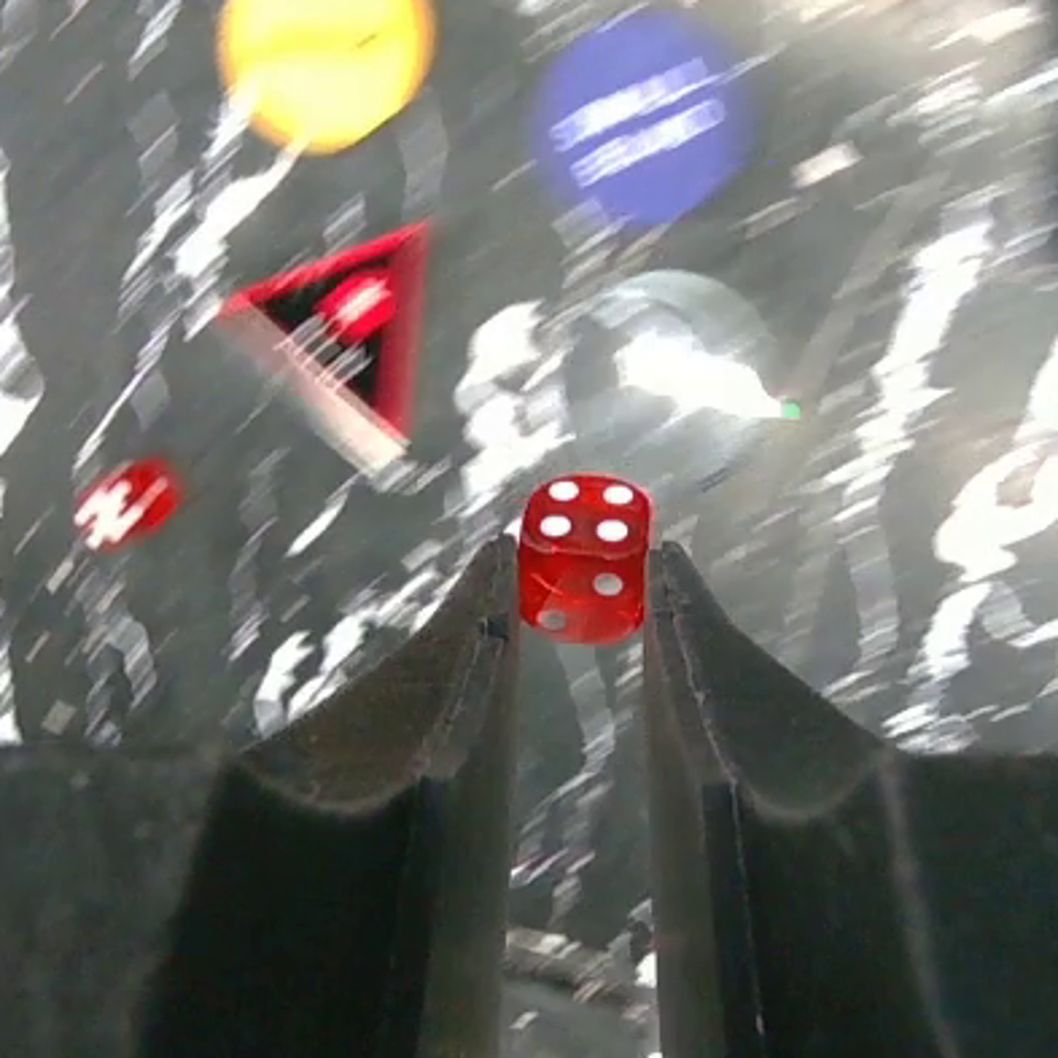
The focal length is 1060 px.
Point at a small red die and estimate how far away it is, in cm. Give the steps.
Pixel: (585, 523)
Opposite edges: (585, 475), (585, 642)
Size in the image = 642 − 475 = 167 px
Real size ≈ 2.2 cm
Depth = focal length × real size / size in the image = 1060 × 2.2 / 167 = 14.0 cm
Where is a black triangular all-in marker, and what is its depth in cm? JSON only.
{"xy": [335, 324], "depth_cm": 27.5}
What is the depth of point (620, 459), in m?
0.280
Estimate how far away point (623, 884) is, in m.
0.326
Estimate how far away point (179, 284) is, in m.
0.288
